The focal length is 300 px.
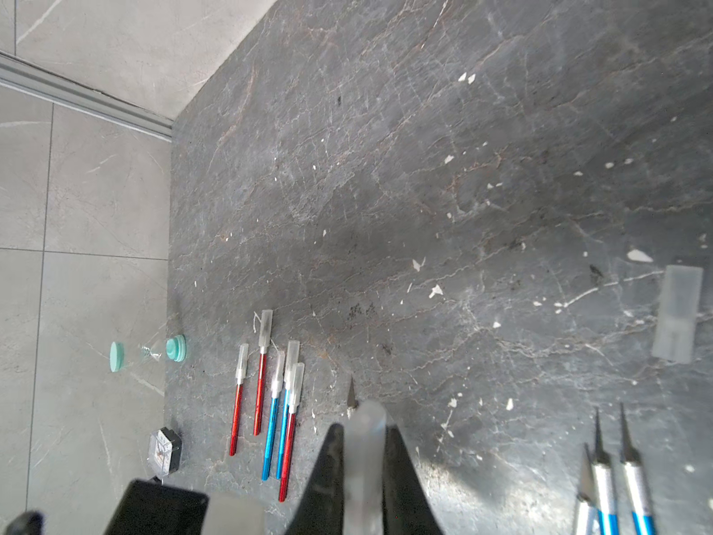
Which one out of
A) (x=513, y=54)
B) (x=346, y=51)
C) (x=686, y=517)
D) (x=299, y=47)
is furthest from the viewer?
(x=299, y=47)

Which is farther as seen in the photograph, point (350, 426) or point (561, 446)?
point (561, 446)

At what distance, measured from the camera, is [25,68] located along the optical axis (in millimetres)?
541

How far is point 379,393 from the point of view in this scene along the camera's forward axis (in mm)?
249

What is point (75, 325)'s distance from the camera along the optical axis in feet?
1.896

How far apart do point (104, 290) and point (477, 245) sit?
28.07 inches

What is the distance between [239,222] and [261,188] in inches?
2.58

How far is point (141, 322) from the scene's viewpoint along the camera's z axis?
650 mm

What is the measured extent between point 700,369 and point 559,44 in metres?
0.174

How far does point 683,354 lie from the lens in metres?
0.128

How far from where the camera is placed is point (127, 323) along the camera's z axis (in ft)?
2.073

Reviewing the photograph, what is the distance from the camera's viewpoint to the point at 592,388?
0.155m

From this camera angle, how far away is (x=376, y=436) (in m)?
0.088

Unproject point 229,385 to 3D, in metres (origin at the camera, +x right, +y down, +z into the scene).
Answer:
(-0.175, 0.152, 0.422)

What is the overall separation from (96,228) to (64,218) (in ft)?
0.154

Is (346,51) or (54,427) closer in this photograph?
(346,51)

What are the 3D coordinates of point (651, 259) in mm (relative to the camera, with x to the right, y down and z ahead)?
(145, -4, 142)
